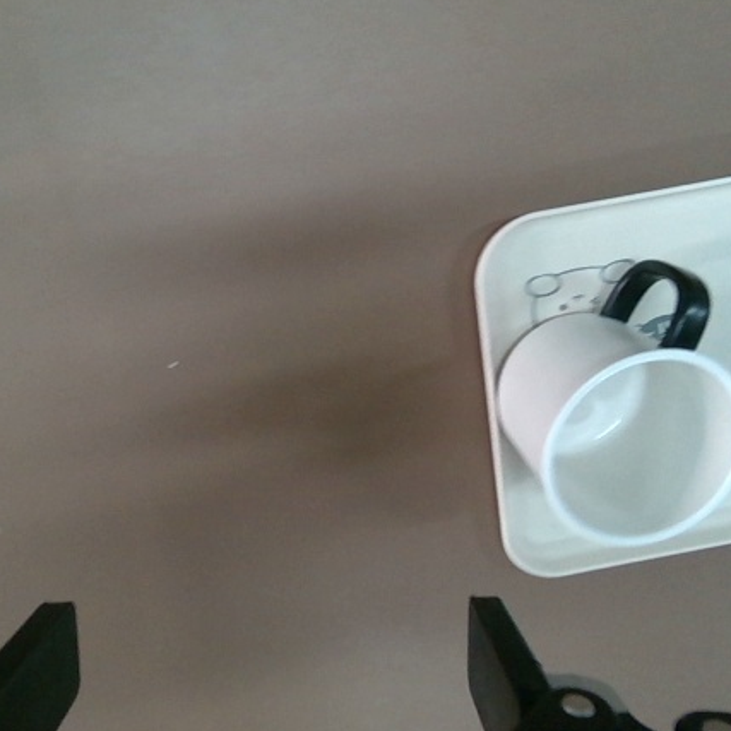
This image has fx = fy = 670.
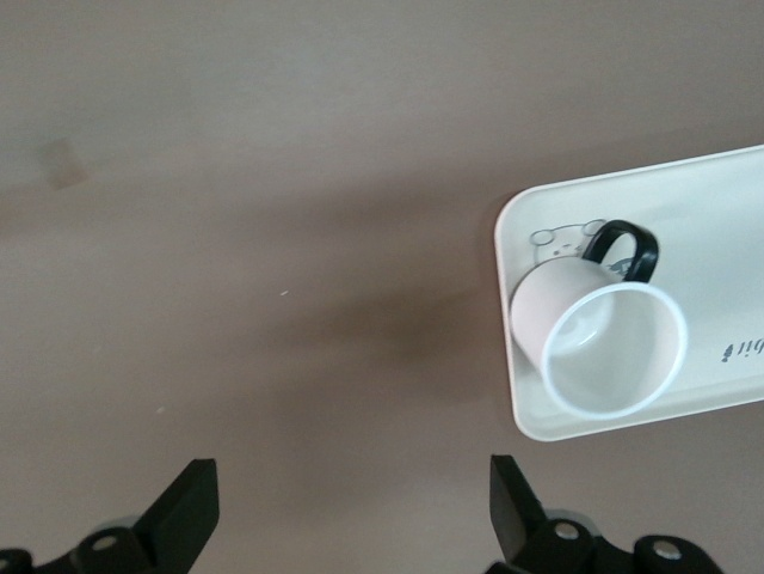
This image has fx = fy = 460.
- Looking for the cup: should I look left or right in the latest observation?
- right
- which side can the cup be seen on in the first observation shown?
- right
